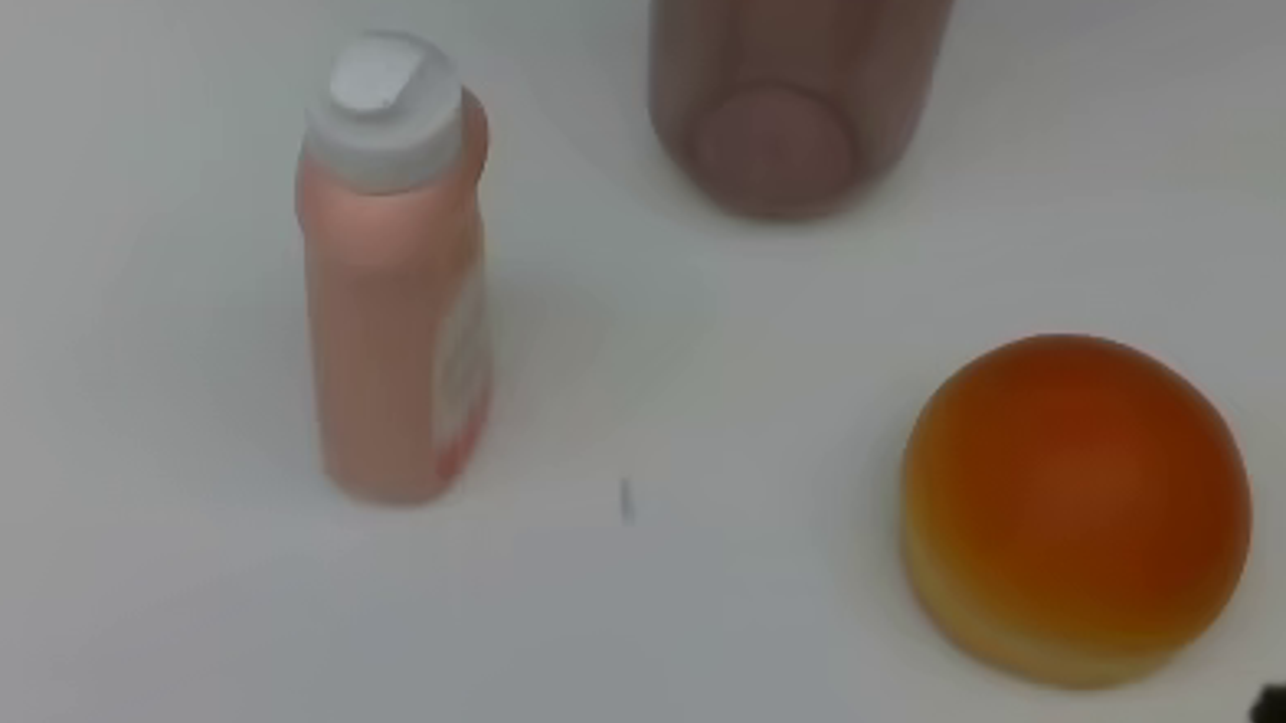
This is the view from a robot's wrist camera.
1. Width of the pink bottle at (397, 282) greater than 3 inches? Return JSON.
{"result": false}
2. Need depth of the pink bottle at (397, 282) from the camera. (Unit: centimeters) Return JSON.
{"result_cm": 35}
